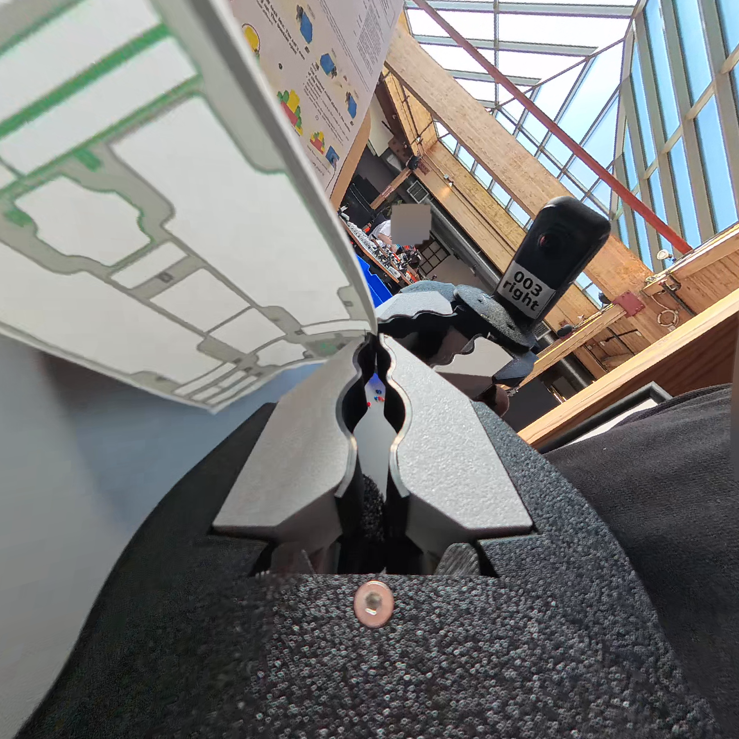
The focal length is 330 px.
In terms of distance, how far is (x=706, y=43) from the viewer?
3.955 metres

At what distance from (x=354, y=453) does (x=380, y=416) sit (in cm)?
46.0

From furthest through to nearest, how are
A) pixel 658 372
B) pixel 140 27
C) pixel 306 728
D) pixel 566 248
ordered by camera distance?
1. pixel 658 372
2. pixel 566 248
3. pixel 140 27
4. pixel 306 728

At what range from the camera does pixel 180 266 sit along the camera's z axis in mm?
102

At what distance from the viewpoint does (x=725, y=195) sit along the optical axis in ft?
13.661

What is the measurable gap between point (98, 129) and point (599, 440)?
1.240 feet

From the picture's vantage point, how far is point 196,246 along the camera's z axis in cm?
9.9

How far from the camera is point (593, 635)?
4.7cm

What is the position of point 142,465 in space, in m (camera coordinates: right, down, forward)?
(-0.131, 0.056, 0.194)

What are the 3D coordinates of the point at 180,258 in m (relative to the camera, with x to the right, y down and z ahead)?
(-0.056, -0.033, 0.100)

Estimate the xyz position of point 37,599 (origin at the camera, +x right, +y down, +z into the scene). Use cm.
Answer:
(-12.8, 8.9, 13.0)

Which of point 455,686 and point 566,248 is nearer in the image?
point 455,686

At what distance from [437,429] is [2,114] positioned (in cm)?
11.4

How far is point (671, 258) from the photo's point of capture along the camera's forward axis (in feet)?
14.616

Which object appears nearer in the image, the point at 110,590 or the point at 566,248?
the point at 110,590

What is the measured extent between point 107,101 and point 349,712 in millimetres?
113

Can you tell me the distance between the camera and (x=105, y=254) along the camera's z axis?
0.307 ft

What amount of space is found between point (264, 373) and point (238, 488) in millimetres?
79

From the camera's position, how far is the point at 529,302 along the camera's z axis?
247 millimetres

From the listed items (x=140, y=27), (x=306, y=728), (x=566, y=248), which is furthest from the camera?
(x=566, y=248)

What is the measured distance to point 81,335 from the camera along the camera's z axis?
0.104 m

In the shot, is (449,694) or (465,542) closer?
(449,694)

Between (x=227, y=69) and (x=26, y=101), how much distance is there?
3.9 cm
